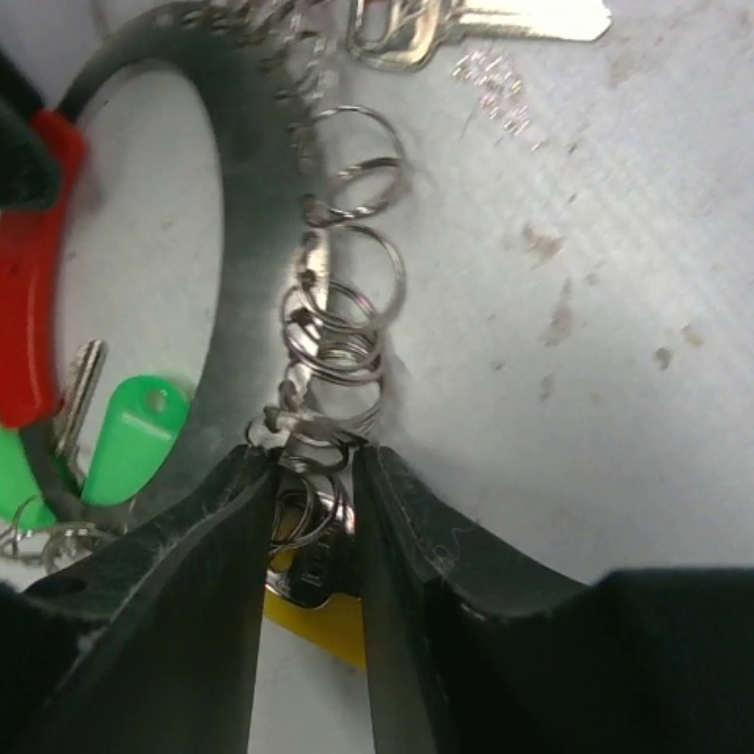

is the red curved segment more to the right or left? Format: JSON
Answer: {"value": "left"}
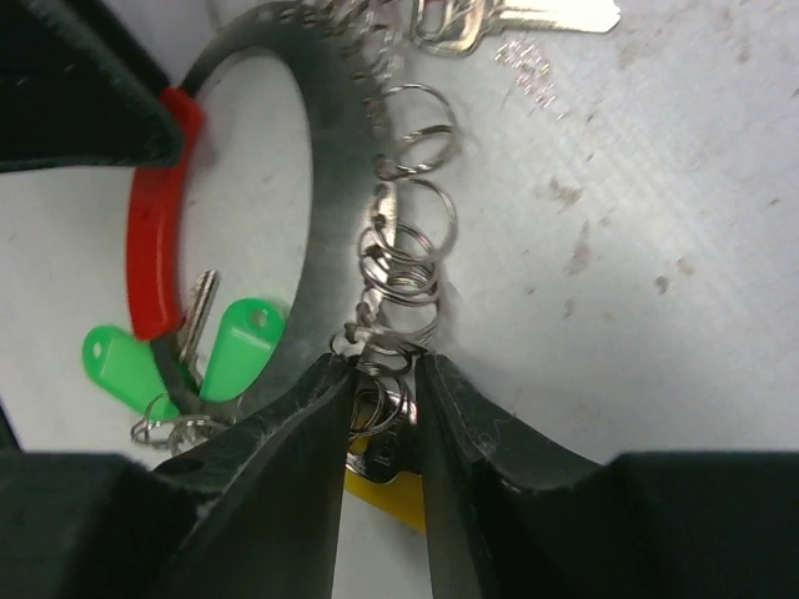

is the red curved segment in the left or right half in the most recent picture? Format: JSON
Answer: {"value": "left"}
